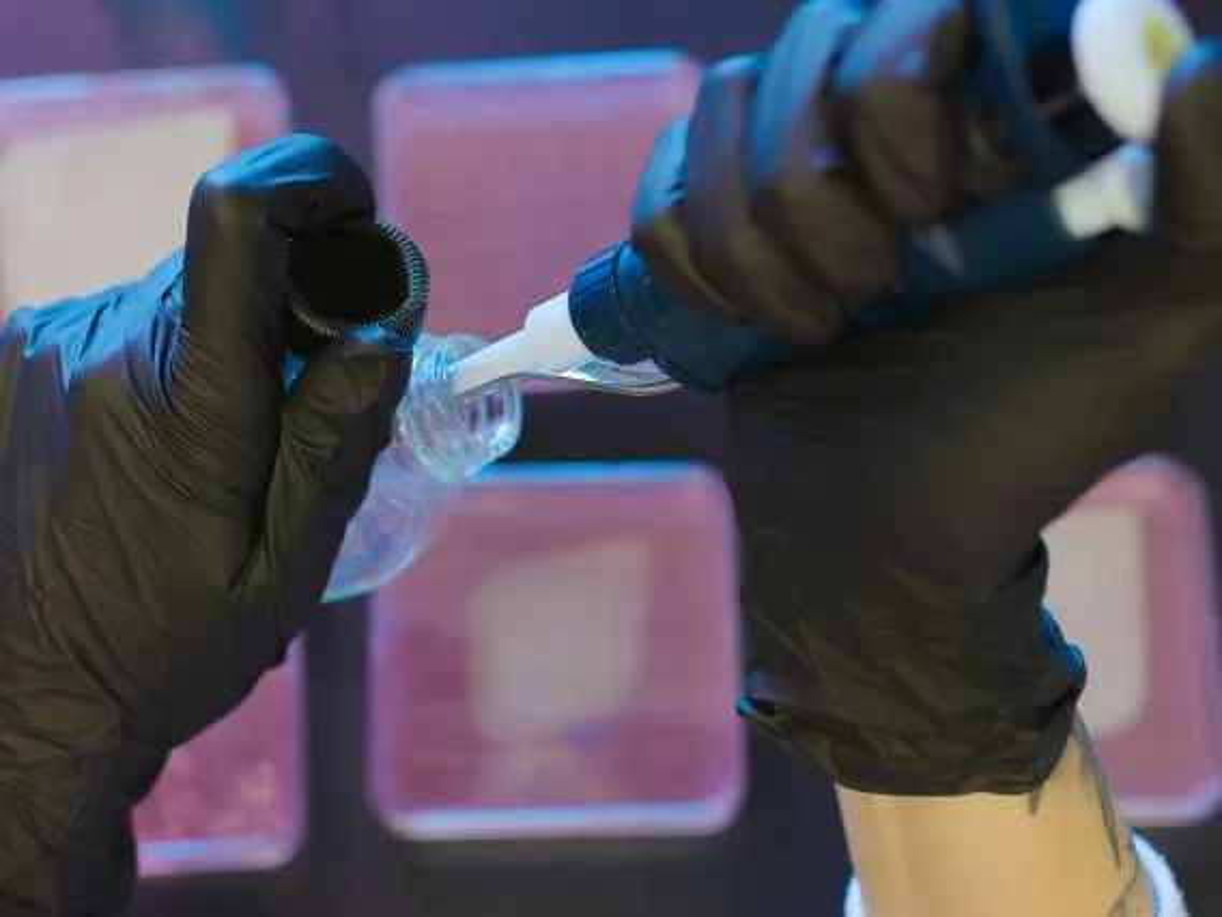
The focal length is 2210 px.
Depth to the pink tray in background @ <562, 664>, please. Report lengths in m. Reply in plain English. Looking through the camera, the pink tray in background @ <562, 664> is about 0.732m away.
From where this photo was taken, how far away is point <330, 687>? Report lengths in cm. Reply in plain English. The camera is separated from point <330, 687> by 72.1cm.
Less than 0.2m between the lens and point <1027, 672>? no
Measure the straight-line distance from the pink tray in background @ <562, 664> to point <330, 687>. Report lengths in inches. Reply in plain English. The actual distance between the pink tray in background @ <562, 664> and point <330, 687> is close to 3.0in.
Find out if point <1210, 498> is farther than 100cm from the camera no
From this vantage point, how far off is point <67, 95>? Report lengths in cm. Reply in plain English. The range from the camera to point <67, 95> is 75.1cm.
